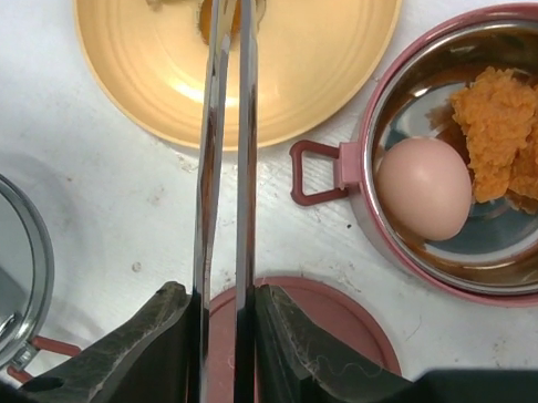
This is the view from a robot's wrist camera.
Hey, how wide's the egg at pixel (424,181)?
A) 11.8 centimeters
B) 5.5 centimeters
B)
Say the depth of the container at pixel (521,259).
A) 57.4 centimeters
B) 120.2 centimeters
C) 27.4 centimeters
C)
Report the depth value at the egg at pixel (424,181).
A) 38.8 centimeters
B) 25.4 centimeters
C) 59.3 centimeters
B)
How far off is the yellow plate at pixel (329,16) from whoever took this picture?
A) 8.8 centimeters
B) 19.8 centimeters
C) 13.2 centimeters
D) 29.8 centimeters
D)
